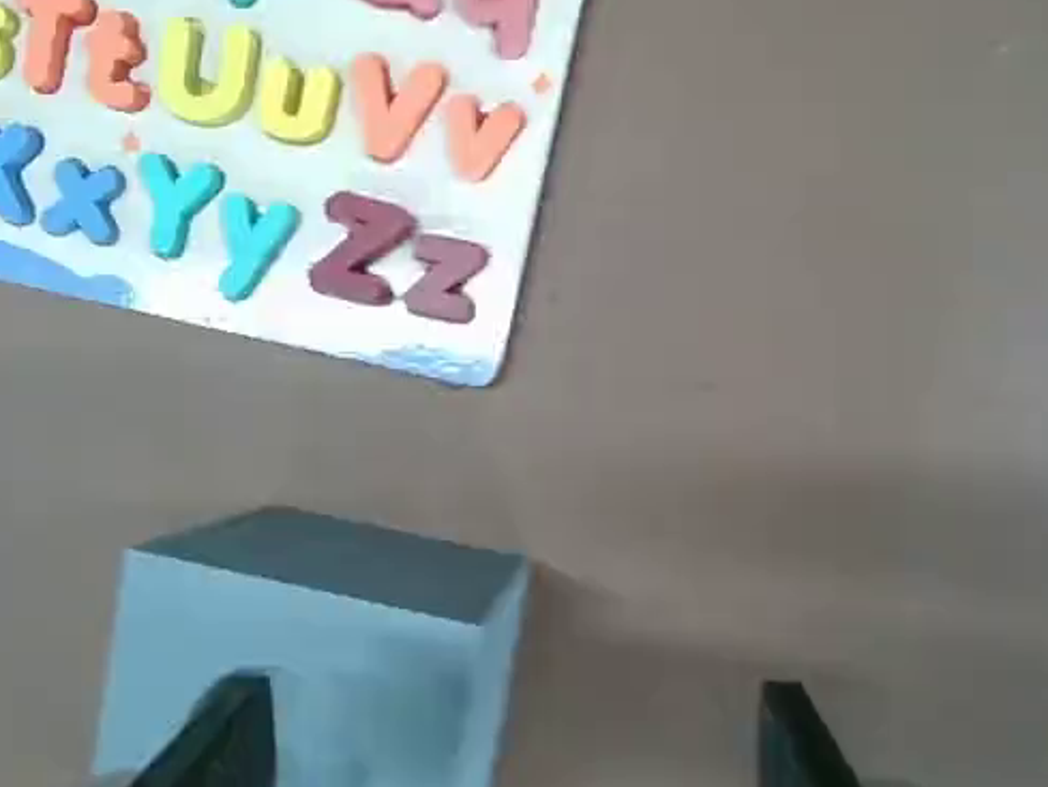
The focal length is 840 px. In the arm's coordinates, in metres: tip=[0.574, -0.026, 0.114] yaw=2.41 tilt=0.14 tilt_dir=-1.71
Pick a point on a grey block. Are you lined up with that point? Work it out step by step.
Grey block: at (356, 625)
Going straight down, the gripper lands at: (572, 574)
Offset right in the picture ≈ -0.045 m
Offset up in the picture ≈ 0.002 m
Picture right, in the arm's axes = (cos(yaw), sin(yaw)) = (cos(2.41), sin(2.41)) = (-0.744, 0.668)
Picture up, in the arm's axes = (-sin(yaw), cos(yaw)) = (-0.668, -0.744)
Move = offset right × picture right + offset up × picture up = -0.045 × (-0.744, 0.668) + 0.002 × (-0.668, -0.744) = (0.032, -0.032) m
Goal = tip + move = (0.574, -0.026) + (0.032, -0.032) = (0.606, -0.058) m
Distance to move = √(0.032² + (-0.032)²) = 0.045 m
Lined up (within 0.02 m)? 0.045 ≥ 0.02, so no
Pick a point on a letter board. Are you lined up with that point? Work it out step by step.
Letter board: at (196, 136)
Going straight down, the gripper lands at: (572, 574)
Offset right in the picture ≈ -0.123 m
Offset up in the picture ≈ 0.143 m
Picture right, in the arm's axes = (cos(yaw), sin(yaw)) = (cos(2.41), sin(2.41)) = (-0.744, 0.668)
Picture up, in the arm's axes = (-sin(yaw), cos(yaw)) = (-0.668, -0.744)
Move = offset right × picture right + offset up × picture up = -0.123 × (-0.744, 0.668) + 0.143 × (-0.668, -0.744) = (-0.004, -0.189) m
Goal = tip + move = (0.574, -0.026) + (-0.004, -0.189) = (0.570, -0.215) m
Distance to move = √((-0.004)² + (-0.189)²) = 0.189 m
Lined up (within 0.02 m)? 0.189 ≥ 0.02, so no
